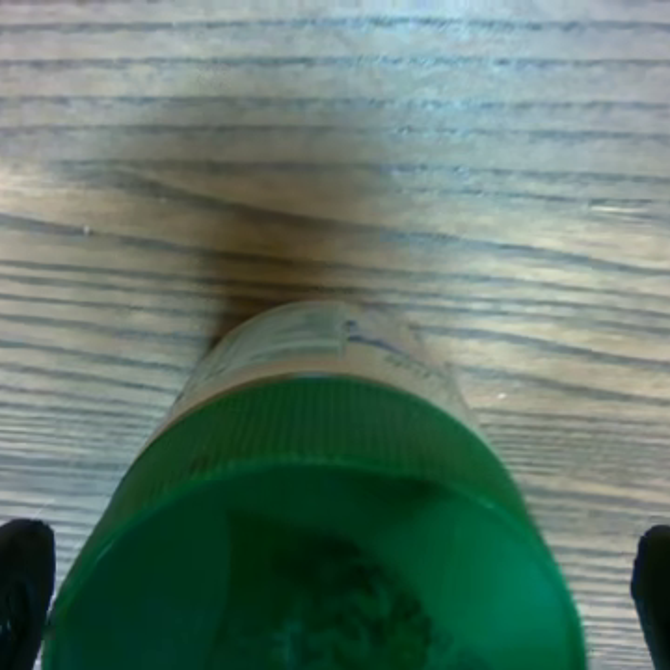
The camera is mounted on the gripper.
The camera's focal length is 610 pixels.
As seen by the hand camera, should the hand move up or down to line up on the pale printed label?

Up

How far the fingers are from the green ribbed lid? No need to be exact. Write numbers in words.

Three centimetres

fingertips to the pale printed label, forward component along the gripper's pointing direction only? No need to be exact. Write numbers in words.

Three centimetres

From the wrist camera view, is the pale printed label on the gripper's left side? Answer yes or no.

Yes

